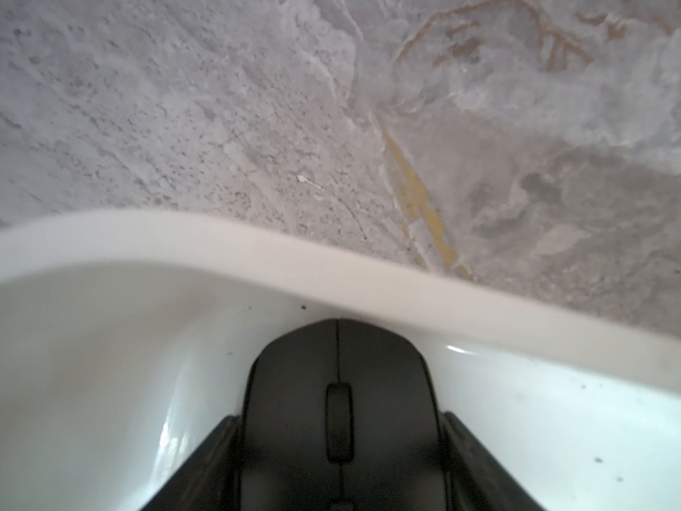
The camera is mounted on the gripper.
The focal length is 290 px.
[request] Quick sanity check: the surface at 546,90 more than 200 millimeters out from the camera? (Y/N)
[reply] N.
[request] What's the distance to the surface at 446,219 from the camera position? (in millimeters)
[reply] 96 millimeters.
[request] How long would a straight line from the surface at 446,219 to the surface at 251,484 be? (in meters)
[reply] 0.089 meters.
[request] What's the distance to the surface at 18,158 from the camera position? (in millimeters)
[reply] 96 millimeters.
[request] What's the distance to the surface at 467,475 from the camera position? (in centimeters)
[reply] 7.0 centimeters.
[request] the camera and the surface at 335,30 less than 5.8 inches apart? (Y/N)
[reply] Y.
